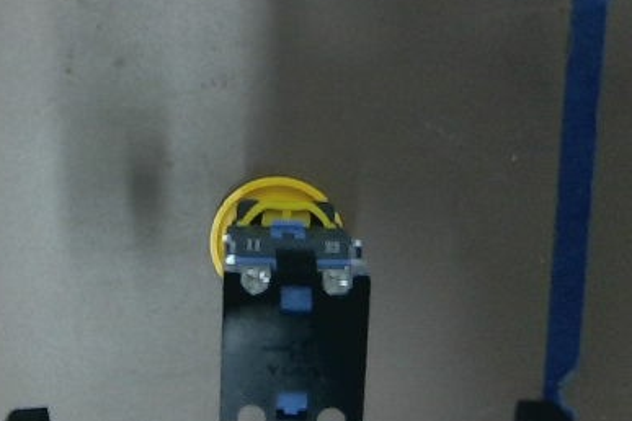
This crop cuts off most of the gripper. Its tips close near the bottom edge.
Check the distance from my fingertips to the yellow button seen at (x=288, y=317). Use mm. 25
